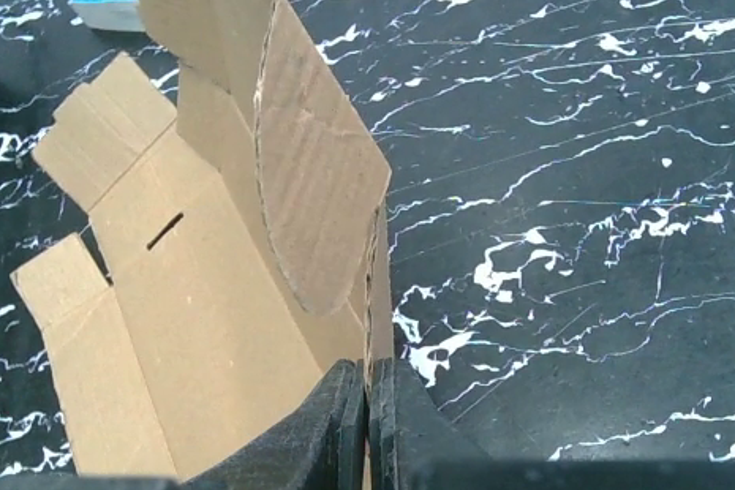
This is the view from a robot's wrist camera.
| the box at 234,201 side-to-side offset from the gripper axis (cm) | 8 to the left |
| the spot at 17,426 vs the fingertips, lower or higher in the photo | lower |
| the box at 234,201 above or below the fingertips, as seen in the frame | above |
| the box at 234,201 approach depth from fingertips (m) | 0.17 |
